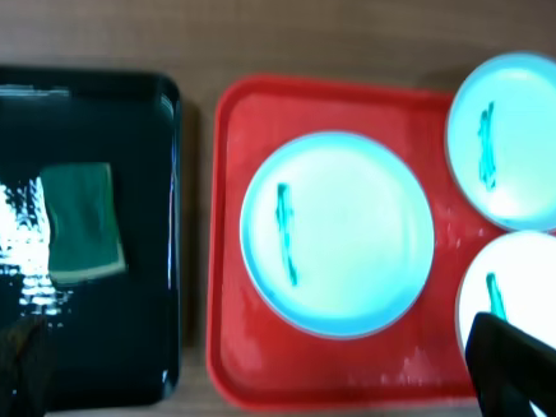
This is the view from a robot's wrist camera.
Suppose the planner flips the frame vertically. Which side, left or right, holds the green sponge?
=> left
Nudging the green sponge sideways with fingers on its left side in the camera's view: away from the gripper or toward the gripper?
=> toward the gripper
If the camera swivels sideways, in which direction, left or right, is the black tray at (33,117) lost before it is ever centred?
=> right
